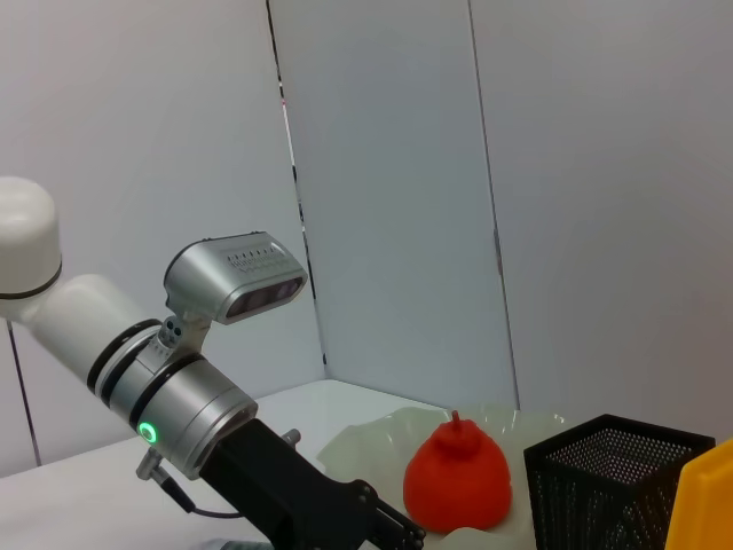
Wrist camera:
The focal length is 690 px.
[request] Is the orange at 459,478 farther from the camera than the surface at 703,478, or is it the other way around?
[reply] the orange at 459,478
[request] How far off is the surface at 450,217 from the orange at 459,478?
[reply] 32.2 cm
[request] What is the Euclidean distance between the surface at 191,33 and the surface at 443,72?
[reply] 39.1 cm
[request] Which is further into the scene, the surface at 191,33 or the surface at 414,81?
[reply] the surface at 191,33
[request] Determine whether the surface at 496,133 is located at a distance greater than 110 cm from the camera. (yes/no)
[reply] no
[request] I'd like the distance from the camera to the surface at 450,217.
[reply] 75.5 cm
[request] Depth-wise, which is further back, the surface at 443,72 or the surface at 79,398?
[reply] the surface at 79,398
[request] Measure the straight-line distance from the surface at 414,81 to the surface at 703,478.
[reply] 54.5 cm
